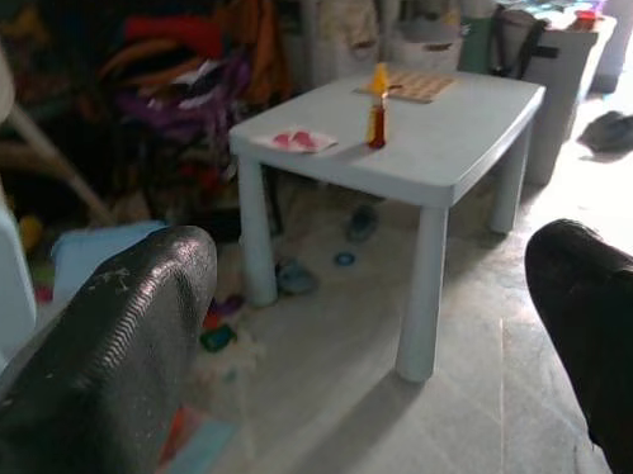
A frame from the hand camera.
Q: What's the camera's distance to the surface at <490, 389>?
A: About 106.0 cm.
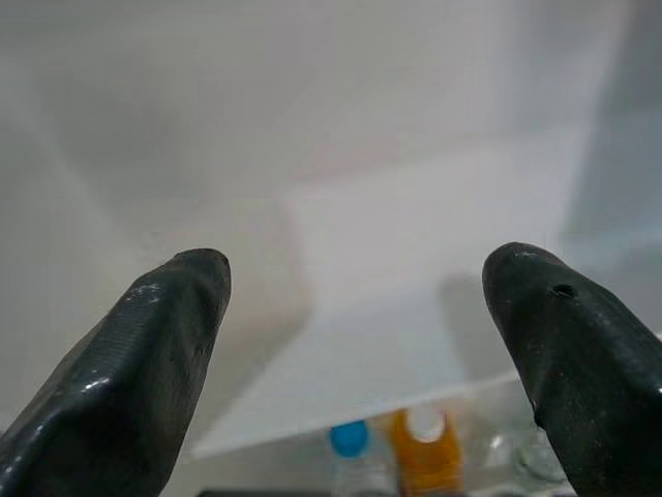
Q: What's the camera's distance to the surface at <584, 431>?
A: About 6.4 cm.
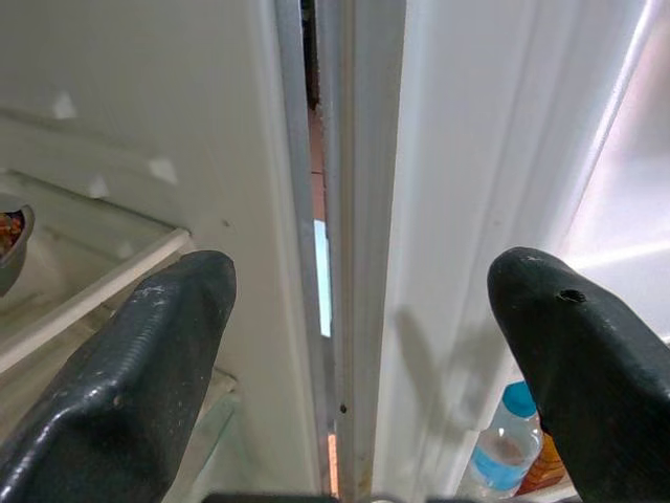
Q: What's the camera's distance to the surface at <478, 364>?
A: About 25.2 cm.
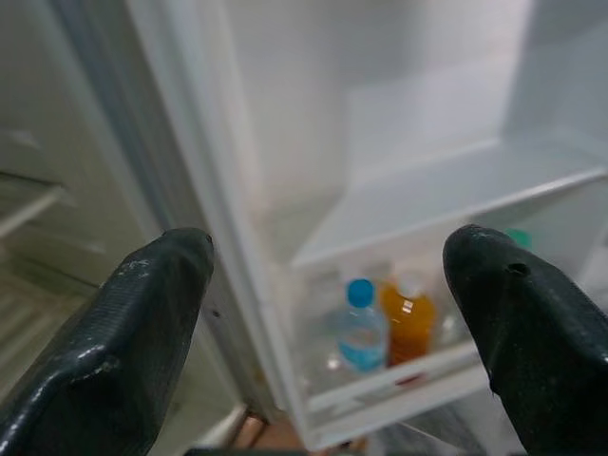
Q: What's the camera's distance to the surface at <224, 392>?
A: About 58.2 cm.
